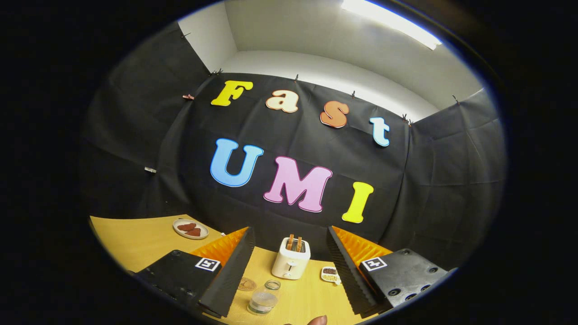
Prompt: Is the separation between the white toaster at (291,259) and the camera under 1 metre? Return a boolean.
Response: true

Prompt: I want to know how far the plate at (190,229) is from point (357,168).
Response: Somewhere around 1.054 metres.

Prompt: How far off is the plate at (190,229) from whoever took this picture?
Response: The depth is 0.578 metres.

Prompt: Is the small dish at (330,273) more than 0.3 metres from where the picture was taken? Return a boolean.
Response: true

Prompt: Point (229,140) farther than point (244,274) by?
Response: By about 0.493 metres.

